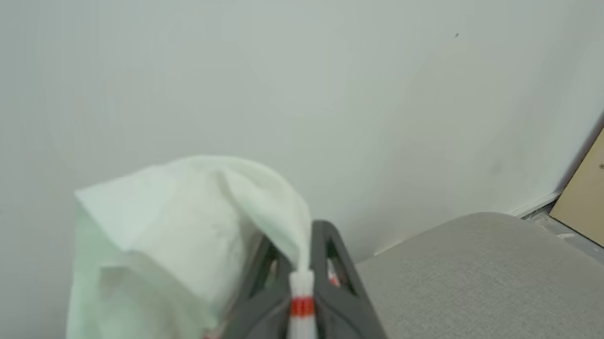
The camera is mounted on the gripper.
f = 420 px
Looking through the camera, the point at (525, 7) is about 60.3 cm away.
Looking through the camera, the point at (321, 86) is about 43.3 cm away.
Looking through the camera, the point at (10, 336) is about 33.8 cm away.
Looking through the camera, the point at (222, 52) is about 34.1 cm away.
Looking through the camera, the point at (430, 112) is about 59.0 cm away.
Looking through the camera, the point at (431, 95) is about 57.3 cm away.
